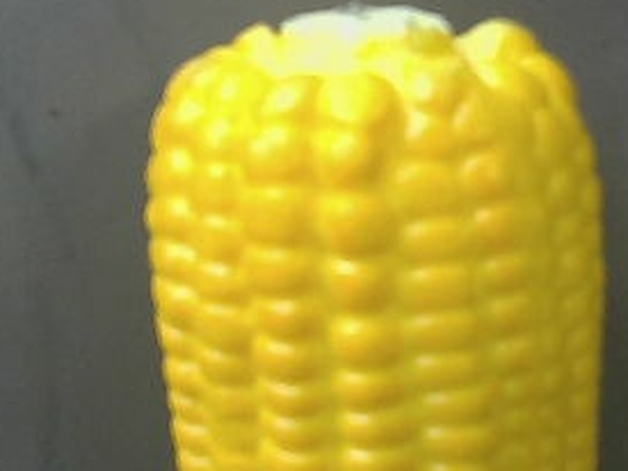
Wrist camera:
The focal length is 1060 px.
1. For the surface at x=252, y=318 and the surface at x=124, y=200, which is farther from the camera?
The surface at x=124, y=200
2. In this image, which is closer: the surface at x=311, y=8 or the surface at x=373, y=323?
The surface at x=373, y=323
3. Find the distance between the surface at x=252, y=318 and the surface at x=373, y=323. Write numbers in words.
Eleven millimetres
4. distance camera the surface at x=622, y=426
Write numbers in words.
One hundred fifty-five millimetres
